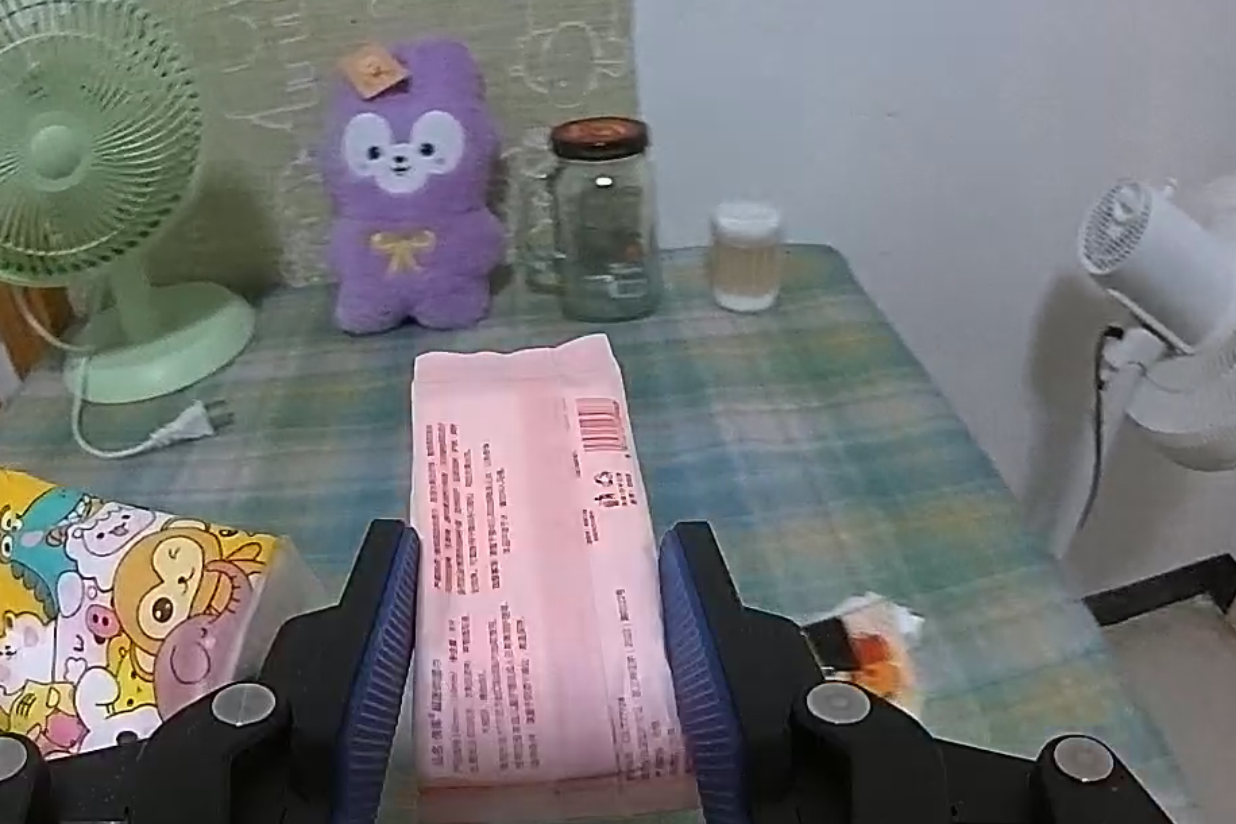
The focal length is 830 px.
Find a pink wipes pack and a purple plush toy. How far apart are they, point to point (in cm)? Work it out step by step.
Pink wipes pack: at (541, 683), depth: about 10.9 cm
Purple plush toy: at (413, 244), depth: about 60.3 cm
Difference in the image plane: about 14.7 cm
Depth difference = 60.3 - 10.9 = 49.4 cm
Distance = sqrt(difference in the image plane^2 + depth difference^2) = sqrt(14.7^2 + 49.4^2) = 51.5 cm
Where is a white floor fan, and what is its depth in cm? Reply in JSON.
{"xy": [1231, 275], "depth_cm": 53.3}
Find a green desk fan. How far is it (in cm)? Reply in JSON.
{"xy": [54, 104], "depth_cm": 44.6}
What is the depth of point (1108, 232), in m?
0.58
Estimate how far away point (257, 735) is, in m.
0.07
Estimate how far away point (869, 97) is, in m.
0.66
